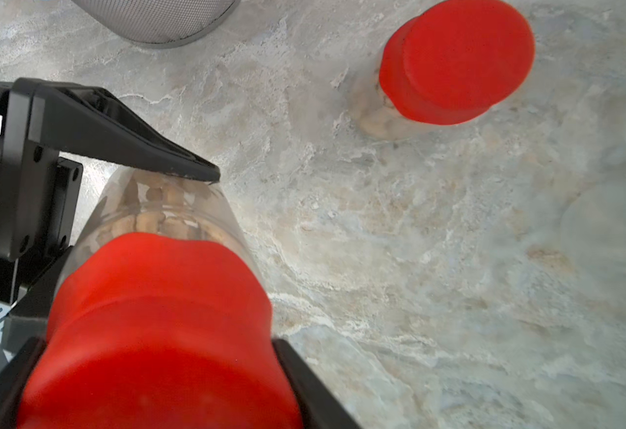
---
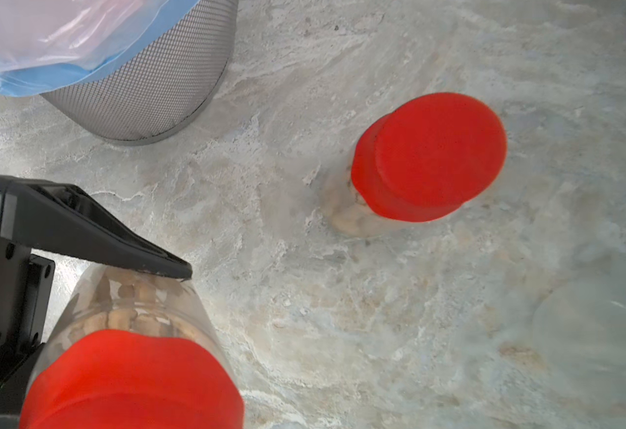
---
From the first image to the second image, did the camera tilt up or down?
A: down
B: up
B: up

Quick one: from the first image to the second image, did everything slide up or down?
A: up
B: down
B: down

